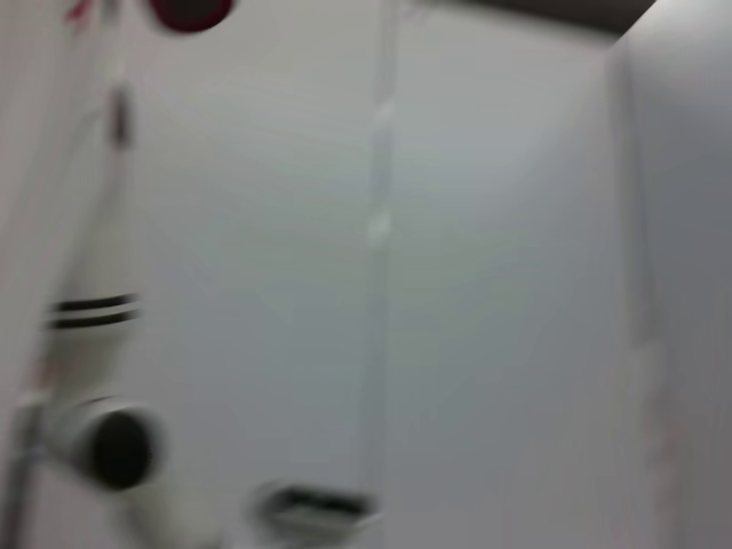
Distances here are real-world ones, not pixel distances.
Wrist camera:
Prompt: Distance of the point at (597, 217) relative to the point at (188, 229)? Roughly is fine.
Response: around 0.60 metres

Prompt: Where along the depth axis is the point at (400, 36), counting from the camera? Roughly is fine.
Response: around 1.06 metres

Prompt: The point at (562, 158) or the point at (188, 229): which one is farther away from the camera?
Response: the point at (562, 158)

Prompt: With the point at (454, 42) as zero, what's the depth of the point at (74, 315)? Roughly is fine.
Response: around -0.60 metres

